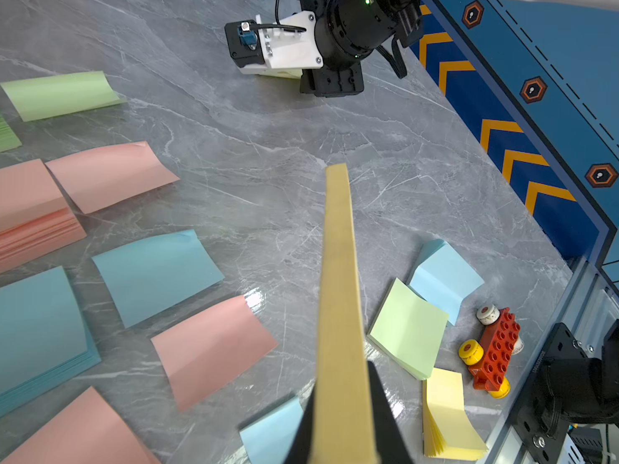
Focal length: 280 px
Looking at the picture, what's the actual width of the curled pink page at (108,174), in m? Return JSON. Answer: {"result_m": 0.050}
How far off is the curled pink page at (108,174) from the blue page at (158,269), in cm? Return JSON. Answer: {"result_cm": 10.0}
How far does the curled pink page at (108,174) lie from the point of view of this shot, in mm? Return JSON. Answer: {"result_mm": 259}
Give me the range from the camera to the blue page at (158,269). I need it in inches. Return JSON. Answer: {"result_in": 9.5}
